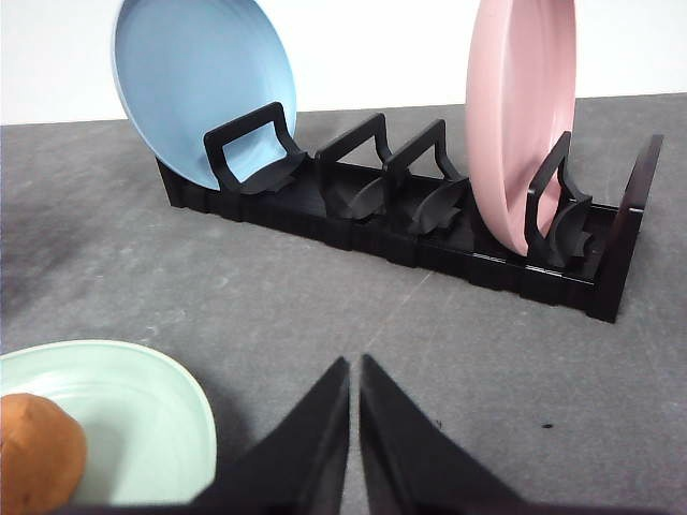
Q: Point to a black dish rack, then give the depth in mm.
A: 428,230, 373 mm
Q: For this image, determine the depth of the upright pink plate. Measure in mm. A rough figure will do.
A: 358 mm
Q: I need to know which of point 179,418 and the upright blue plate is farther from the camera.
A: The upright blue plate
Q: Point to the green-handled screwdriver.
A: No green-handled screwdriver in this image
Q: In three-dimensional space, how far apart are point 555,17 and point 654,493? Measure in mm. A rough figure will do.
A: 312 mm
